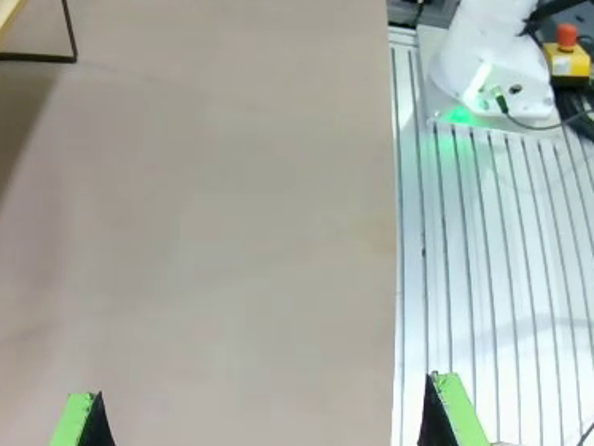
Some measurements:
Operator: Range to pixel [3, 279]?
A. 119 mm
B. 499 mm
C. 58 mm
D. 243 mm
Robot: B
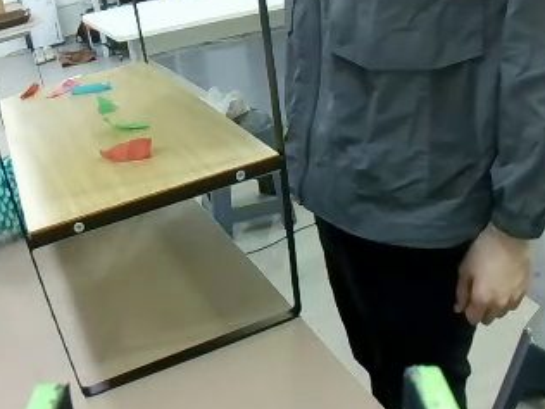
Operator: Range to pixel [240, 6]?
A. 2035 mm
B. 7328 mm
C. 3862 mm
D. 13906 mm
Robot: A
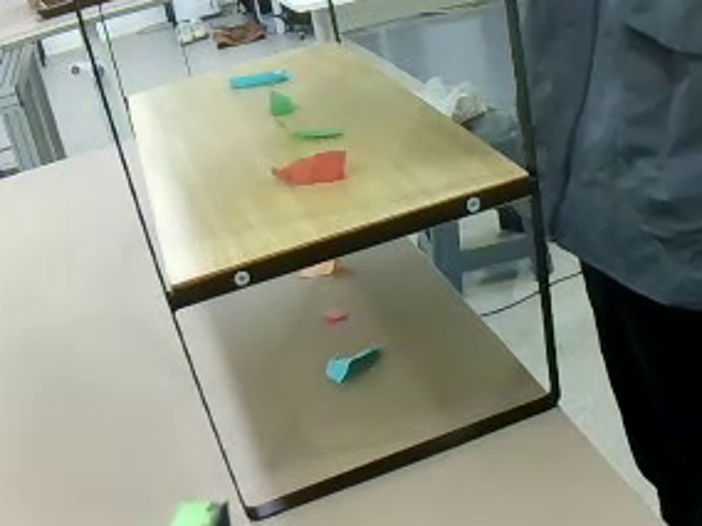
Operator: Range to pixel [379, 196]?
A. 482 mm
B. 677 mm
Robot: A
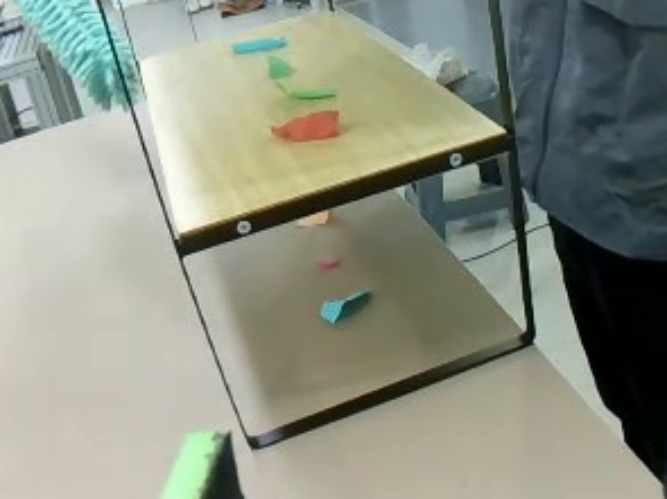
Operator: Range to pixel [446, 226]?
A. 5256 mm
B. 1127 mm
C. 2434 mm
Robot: C
